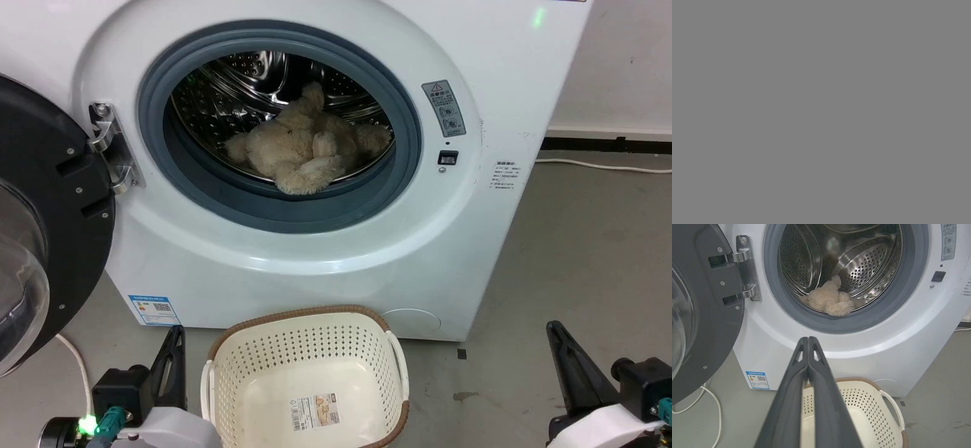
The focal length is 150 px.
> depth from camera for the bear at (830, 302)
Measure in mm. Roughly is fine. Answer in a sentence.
From the look of it, the bear at (830, 302) is 463 mm from the camera.
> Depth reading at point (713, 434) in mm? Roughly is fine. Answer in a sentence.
The scene depth at point (713, 434) is 485 mm.
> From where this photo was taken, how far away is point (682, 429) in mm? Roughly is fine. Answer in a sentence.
The camera's distance to point (682, 429) comes out to 486 mm.
